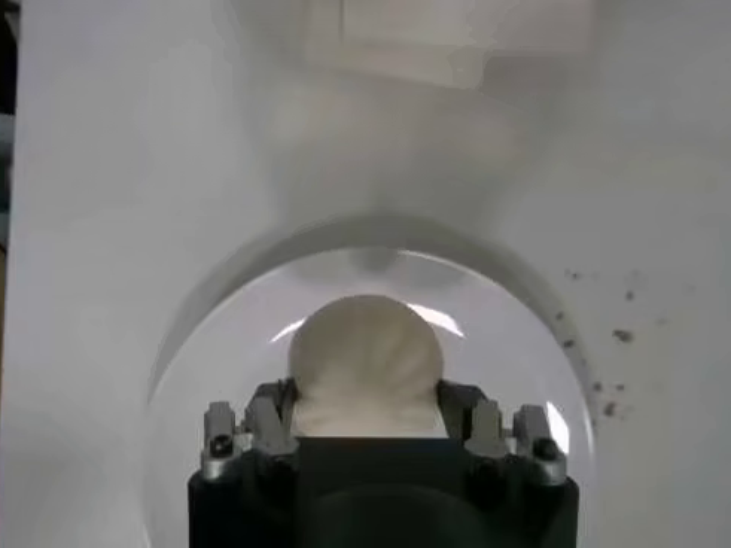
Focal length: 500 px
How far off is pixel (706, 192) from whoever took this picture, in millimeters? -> 364 millimeters
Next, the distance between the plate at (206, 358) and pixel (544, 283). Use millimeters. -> 242 millimeters
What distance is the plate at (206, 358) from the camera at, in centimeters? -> 32.4 centimeters
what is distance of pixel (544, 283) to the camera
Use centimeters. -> 36.0 centimeters
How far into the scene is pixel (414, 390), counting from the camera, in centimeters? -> 22.1 centimeters
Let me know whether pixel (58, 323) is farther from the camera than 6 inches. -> yes
